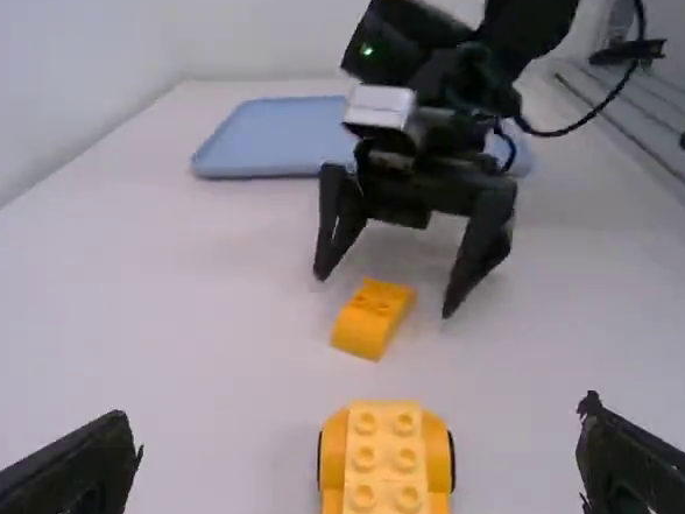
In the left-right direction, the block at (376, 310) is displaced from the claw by 1.3 cm right.
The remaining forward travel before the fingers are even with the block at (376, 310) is 17.5 cm.
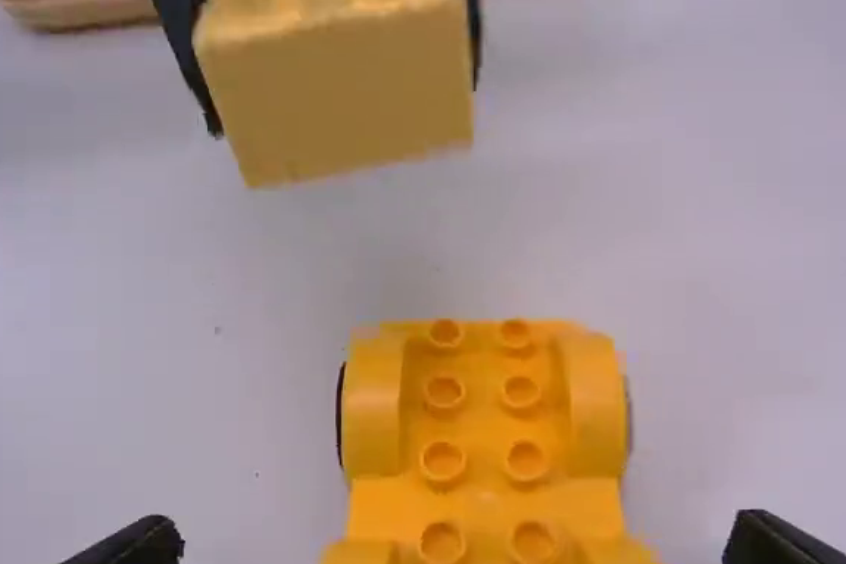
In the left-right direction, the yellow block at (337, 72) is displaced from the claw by 1.5 cm left.
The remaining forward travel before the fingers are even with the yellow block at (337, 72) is 0.7 cm.
